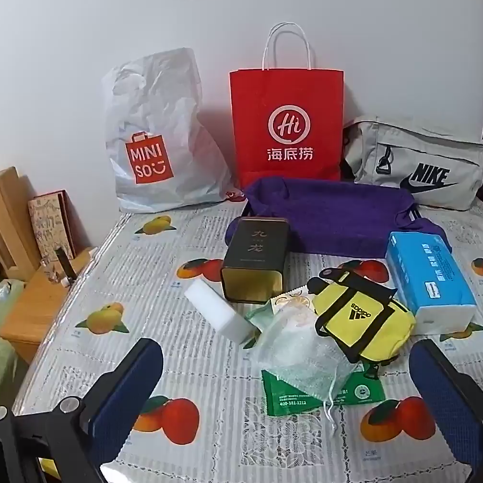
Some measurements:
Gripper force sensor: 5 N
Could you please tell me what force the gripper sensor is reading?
The gripper force sensor is reading 5 N.
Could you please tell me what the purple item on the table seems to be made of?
Soft fabric
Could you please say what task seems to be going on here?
The gripper seems to be getting ready to pick up or sort items on the table.
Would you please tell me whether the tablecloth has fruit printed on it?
Yes, it does.
Could a parallel gripper set to 200 mm close around the dark tin at [256, 262]?
Yep
